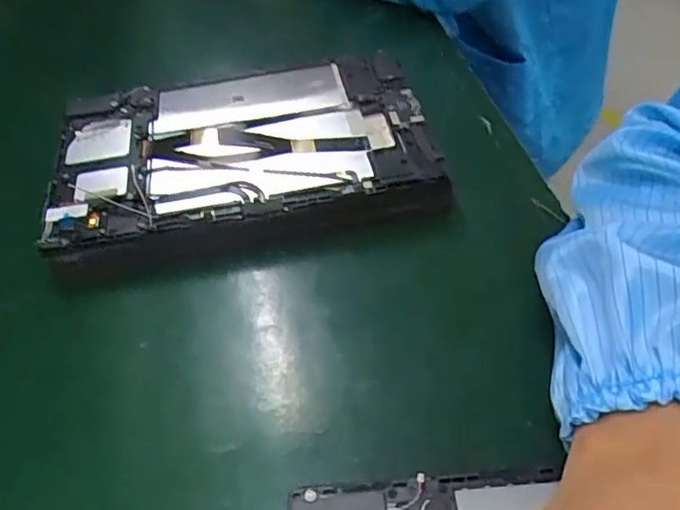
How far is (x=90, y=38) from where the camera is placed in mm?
1020

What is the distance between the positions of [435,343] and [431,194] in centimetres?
9.2

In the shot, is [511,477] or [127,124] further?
[127,124]

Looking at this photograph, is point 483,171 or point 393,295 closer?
point 393,295

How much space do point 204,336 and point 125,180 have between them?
4.51 inches

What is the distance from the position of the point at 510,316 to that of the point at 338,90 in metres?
0.196

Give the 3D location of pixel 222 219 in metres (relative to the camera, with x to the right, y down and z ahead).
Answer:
(-0.068, -0.020, 0.344)

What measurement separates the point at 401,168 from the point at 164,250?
5.80 inches

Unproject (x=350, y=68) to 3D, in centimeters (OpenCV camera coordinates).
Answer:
(0.8, -13.3, 42.6)

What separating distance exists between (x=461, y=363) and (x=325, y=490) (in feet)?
0.351

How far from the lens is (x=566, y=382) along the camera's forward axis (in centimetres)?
24.7

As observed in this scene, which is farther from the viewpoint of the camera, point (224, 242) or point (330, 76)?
point (330, 76)

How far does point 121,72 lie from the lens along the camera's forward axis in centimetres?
105.8

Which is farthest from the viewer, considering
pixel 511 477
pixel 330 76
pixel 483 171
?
pixel 330 76

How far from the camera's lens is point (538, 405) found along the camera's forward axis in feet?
0.947

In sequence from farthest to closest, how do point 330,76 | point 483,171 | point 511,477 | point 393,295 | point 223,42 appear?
1. point 223,42
2. point 330,76
3. point 483,171
4. point 393,295
5. point 511,477

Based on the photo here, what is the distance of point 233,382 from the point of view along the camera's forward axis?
0.310 meters

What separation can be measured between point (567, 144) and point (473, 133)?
0.597 metres

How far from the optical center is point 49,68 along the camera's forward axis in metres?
1.037

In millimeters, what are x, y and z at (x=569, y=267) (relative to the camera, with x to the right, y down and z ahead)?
(100, 5, 261)

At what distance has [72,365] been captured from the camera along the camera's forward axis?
324 mm

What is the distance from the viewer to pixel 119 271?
340mm

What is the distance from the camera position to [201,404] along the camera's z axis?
30.5cm
